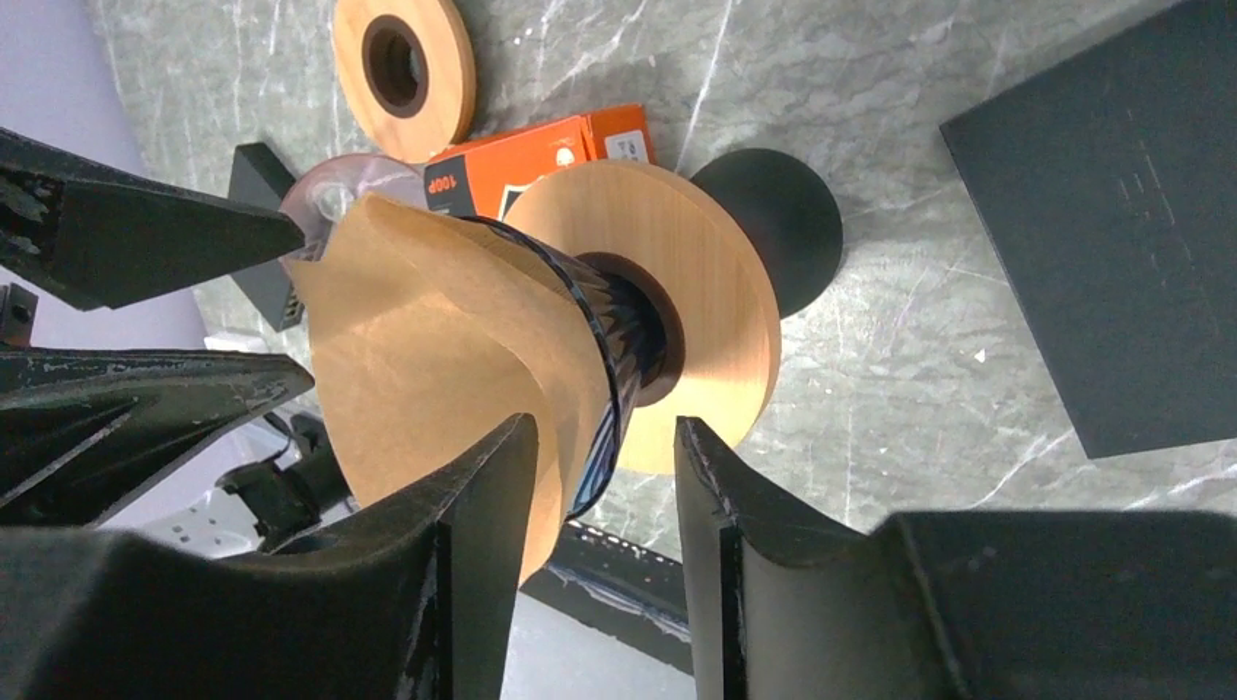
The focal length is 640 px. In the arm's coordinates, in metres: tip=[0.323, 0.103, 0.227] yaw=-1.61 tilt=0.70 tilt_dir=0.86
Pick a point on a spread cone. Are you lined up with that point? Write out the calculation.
Spread cone: pixel (423, 365)
Spot straight below the gripper: (605, 426)
Gap right in the image ≈ -0.049 m
Gap up in the image ≈ 0.006 m
Image right, in the arm's axes = (cos(yaw), sin(yaw)) = (cos(-1.61), sin(-1.61)) = (-0.039, -0.999)
Image up, in the arm's axes = (-sin(yaw), cos(yaw)) = (0.999, -0.039)
Move = gap right × image right + gap up × image up = -0.049 × (-0.039, -0.999) + 0.006 × (0.999, -0.039) = (0.008, 0.049) m
Goal = tip + move = (0.323, 0.103) + (0.008, 0.049) = (0.331, 0.152) m
Length of the move = √(0.008² + 0.049²) = 0.050 m
Lined up (within 0.02 m)? 0.050 ≥ 0.02, so no
